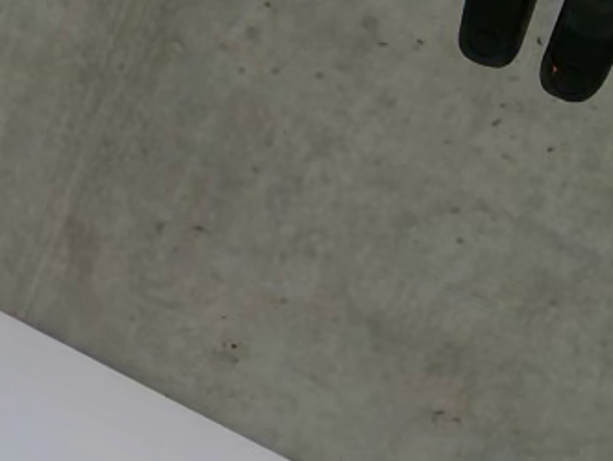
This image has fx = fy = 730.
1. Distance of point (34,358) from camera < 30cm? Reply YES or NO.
NO
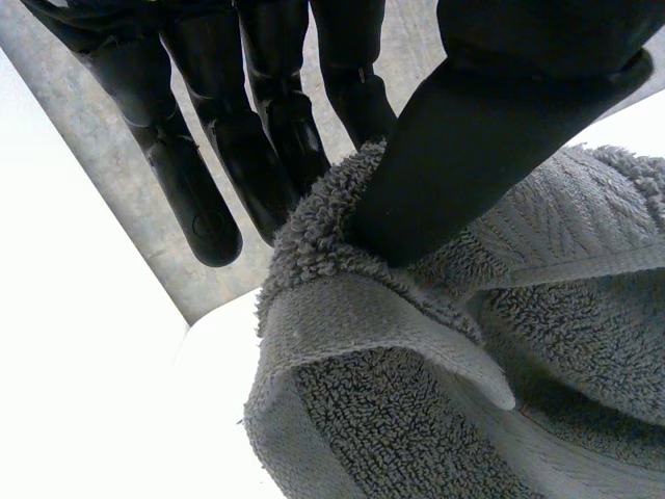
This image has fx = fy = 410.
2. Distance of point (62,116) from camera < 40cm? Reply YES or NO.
NO
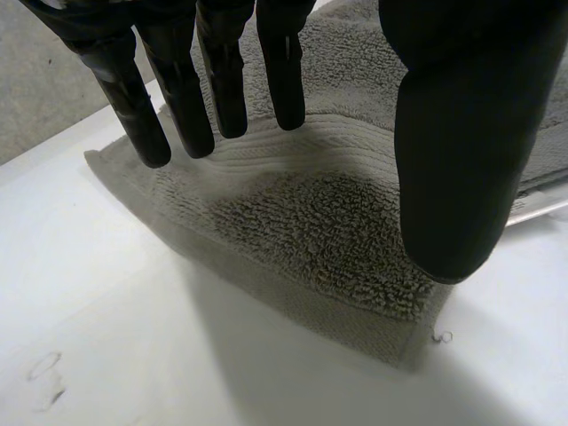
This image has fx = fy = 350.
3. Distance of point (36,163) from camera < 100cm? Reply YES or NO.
YES
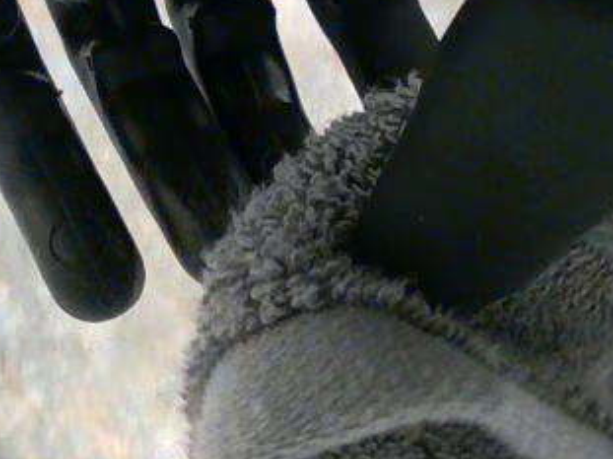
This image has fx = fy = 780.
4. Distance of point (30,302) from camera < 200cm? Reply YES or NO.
YES
